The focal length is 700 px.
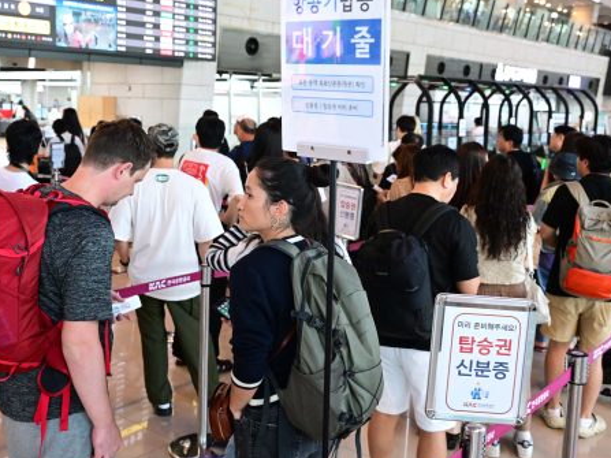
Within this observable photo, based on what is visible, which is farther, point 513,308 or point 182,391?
point 182,391

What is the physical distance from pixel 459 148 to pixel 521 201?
1441 millimetres

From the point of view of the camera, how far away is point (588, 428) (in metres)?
4.32

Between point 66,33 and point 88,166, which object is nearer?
point 88,166

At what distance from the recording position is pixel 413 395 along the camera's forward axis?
3.17 m

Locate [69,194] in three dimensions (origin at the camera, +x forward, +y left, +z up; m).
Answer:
(1.94, 0.66, 0.10)

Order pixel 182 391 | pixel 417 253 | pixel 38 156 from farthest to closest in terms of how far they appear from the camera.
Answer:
pixel 38 156 → pixel 182 391 → pixel 417 253

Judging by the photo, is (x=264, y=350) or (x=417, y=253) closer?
(x=264, y=350)

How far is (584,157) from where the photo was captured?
4234mm

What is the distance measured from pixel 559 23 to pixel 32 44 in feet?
61.9

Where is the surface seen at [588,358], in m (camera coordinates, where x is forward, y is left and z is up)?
(2.80, -1.13, -0.52)

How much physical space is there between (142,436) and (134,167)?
2.45m

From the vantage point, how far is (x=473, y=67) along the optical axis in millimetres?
18074

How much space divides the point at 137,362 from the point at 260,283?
3.54 meters

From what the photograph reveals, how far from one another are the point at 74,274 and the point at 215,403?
26.8 inches

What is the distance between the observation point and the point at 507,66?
765 inches

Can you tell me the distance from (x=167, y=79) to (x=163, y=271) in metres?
6.87

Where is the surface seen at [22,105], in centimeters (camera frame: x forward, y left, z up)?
(996, 407, 177)

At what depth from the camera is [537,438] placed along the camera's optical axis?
13.9 ft

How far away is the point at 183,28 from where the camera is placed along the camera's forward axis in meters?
9.88

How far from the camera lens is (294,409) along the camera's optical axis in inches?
82.3

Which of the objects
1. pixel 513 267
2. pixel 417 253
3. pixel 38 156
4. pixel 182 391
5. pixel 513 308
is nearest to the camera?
pixel 513 308

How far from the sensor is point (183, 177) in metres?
3.92
